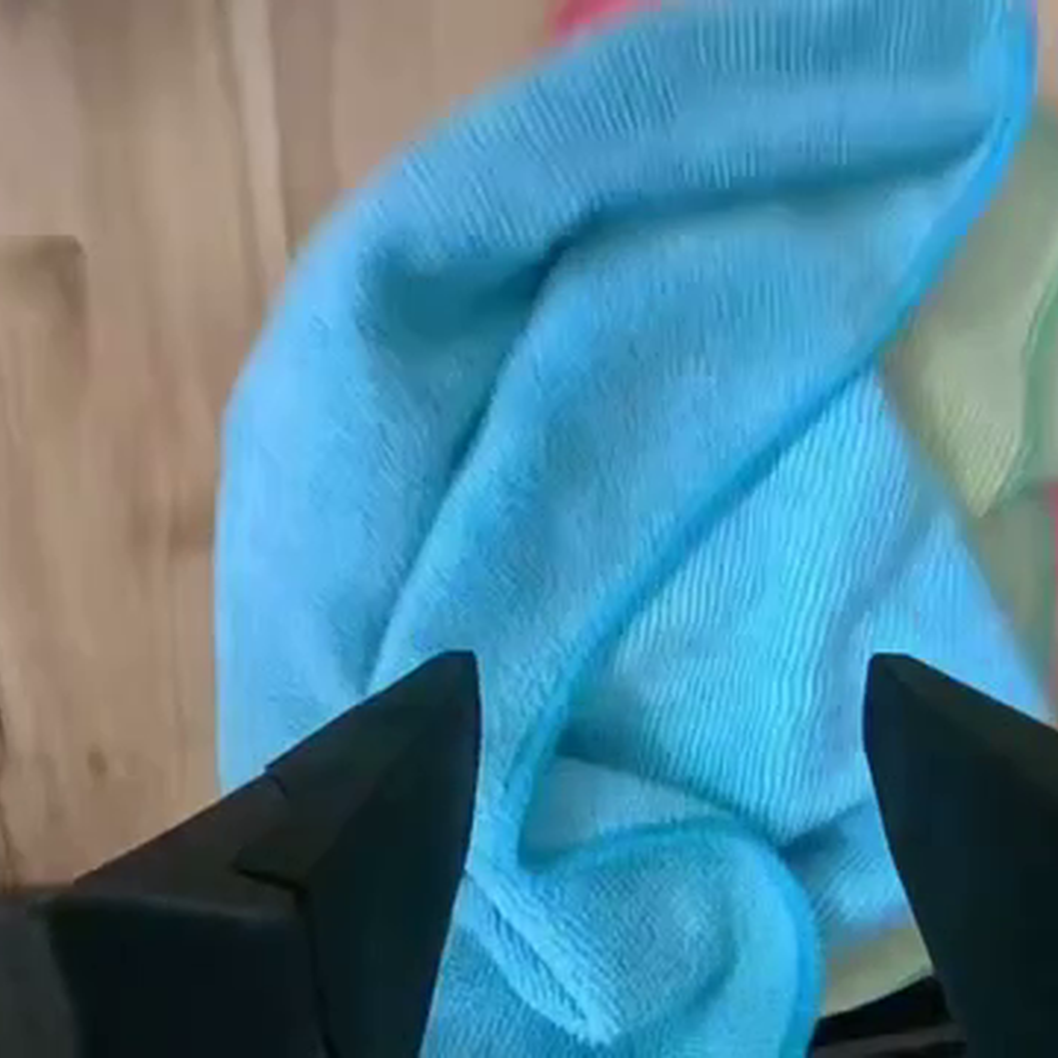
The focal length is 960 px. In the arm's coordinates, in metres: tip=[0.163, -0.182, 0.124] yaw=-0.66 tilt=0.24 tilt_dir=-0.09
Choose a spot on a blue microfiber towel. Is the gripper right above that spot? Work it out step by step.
Blue microfiber towel: pixel (580, 480)
Where the gripper would land: (582, 564)
Gap right in the picture ≈ 0.001 m
Gap up in the picture ≈ 0.015 m
Picture right, in the arm's axes = (cos(yaw), sin(yaw)) = (cos(-0.66), sin(-0.66)) = (0.790, -0.613)
Picture up, in the arm's axes = (-sin(yaw), cos(yaw)) = (0.613, 0.790)
Move = gap right × picture right + gap up × picture up = 0.001 × (0.790, -0.613) + 0.015 × (0.613, 0.790) = (0.010, 0.011) m
Goal = tip + move = (0.163, -0.182) + (0.010, 0.011) = (0.173, -0.171) m
Length of the move = √(0.010² + 0.011²) = 0.015 m
Lined up (within 0.02 m)? 0.015 < 0.02, so yes
